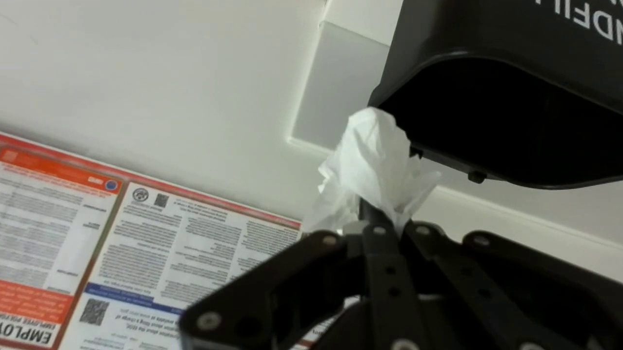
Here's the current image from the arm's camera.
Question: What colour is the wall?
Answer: Off-white

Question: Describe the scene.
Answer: A dark gripper holds a crumpled white tissue or paper near the opening of a black bin labelled for landfill. Printed notices with red, white and blue sections are on the pale wall to the left, and the view appears tilted or upside down.

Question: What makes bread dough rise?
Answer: Yeast

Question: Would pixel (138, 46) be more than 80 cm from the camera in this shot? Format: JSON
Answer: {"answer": false}

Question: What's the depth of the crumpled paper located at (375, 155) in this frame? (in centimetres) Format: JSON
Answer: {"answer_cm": 16.1}

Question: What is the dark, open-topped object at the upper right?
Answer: It is a black bin with white lettering on it.

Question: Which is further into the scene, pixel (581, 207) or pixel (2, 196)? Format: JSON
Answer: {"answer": "pixel (581, 207)"}

